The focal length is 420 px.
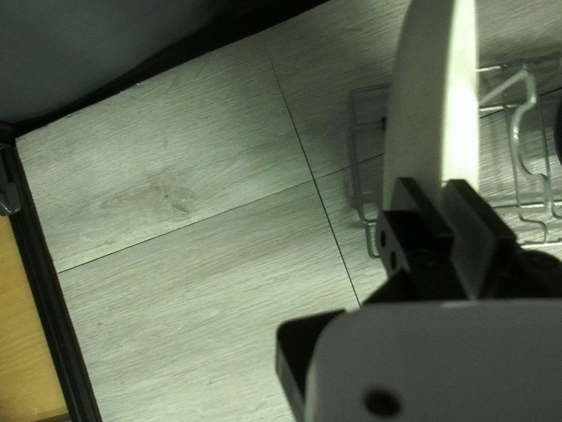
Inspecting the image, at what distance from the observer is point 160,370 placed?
42.8 cm

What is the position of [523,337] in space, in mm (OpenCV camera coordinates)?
(43, 22, 76)

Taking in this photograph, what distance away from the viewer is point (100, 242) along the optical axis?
0.43 meters

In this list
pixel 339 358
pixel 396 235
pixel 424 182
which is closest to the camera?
pixel 339 358

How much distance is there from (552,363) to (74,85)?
46.2 centimetres

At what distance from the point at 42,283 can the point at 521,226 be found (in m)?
0.47

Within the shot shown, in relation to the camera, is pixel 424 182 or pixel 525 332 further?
pixel 424 182

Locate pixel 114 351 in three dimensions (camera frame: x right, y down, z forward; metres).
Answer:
(-0.175, 0.147, 0.434)

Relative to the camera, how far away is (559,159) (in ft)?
1.17

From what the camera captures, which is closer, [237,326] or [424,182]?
[424,182]

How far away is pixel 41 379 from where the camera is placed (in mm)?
444

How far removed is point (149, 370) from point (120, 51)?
32.3 cm

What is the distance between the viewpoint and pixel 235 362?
0.42 m

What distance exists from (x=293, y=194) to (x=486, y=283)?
11.50 inches

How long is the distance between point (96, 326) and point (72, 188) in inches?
5.87

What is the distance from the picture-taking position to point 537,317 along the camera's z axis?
8.0 cm

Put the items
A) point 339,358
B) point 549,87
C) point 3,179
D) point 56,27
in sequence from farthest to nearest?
1. point 3,179
2. point 549,87
3. point 56,27
4. point 339,358

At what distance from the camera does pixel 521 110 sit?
38.5cm

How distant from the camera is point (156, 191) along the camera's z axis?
42.7 centimetres

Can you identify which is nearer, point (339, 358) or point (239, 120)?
point (339, 358)

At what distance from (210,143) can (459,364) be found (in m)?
0.38

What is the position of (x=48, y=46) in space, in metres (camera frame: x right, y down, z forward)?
(-0.202, -0.143, 0.356)

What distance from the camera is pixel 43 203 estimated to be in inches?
17.42
